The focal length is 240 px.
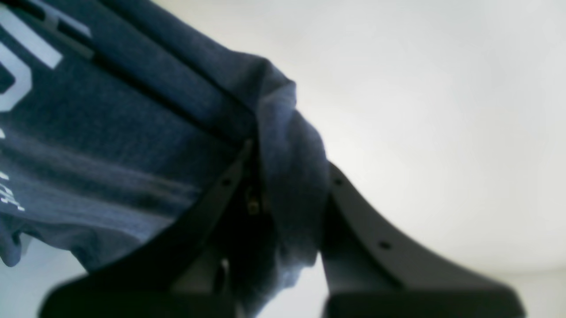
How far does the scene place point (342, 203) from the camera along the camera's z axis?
76 mm

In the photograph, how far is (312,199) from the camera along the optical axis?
89mm

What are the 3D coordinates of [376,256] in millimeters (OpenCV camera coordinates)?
(21, 22, 54)

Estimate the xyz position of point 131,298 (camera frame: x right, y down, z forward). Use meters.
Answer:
(-0.023, 0.021, 0.036)

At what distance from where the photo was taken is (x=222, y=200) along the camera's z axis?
7.6cm

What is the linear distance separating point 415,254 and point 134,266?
62 millimetres

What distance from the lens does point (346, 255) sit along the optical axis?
0.228 ft

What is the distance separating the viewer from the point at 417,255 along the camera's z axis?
0.055 m

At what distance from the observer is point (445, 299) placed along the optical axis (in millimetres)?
36

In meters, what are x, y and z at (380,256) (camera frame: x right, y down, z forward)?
(0.022, 0.022, 0.054)

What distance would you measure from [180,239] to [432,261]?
0.059m

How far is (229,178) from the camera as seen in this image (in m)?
0.089

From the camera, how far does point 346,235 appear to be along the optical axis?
0.068 m

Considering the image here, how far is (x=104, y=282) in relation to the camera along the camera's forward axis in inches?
1.81

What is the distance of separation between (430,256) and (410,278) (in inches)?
0.41
